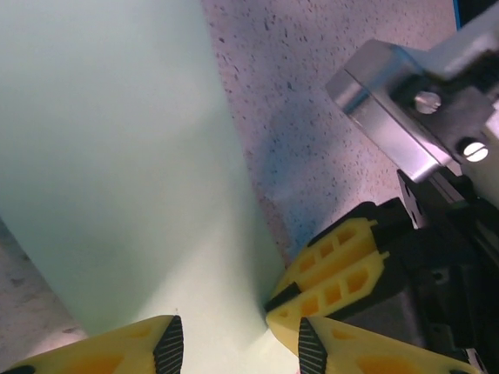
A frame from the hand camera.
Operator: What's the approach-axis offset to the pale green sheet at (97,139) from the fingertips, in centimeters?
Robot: Around 3.9 cm forward.
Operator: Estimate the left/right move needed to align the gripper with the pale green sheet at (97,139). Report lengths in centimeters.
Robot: That's 4.7 cm left.
